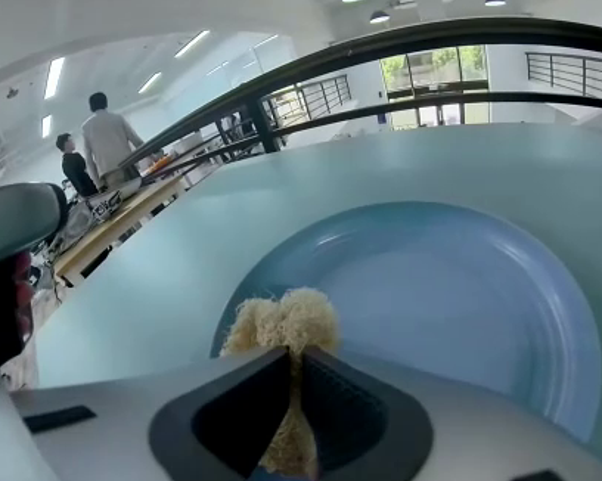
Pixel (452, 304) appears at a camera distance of 14cm.
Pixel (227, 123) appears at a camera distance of 293cm.
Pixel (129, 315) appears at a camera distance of 25cm.
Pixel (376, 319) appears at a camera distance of 16cm.
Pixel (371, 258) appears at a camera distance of 20cm.
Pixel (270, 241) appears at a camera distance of 29cm.
